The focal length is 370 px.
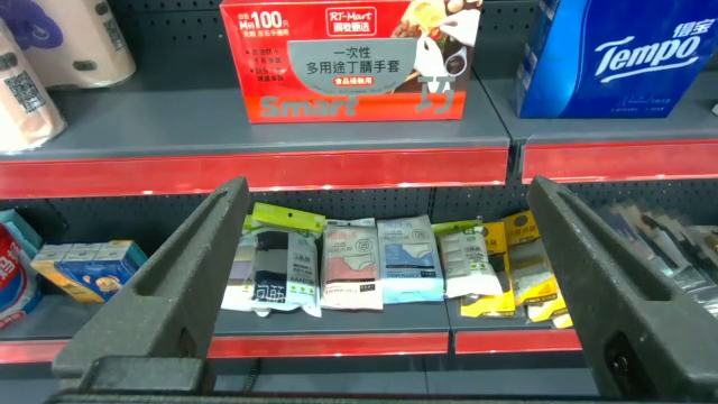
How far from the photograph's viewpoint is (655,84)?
1.229ft

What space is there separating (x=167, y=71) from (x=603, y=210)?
3.049ft

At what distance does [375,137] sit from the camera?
38.8 cm

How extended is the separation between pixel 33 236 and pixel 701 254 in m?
1.45

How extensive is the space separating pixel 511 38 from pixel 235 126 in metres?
0.47

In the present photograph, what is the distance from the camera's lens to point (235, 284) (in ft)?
2.41

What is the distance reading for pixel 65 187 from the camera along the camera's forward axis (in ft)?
1.27

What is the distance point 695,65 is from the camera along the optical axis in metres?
0.35

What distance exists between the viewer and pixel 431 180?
0.39 meters

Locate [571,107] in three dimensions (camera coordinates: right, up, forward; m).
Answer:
(0.235, 0.105, 0.401)

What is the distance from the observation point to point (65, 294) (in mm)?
759

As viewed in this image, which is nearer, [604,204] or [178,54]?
[178,54]

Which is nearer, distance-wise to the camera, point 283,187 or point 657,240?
point 283,187

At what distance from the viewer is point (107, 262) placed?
0.64 m

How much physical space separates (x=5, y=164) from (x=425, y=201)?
701 millimetres

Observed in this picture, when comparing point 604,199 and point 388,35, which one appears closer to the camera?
point 388,35

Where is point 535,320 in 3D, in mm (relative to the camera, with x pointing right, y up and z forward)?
(348, -234, 716)
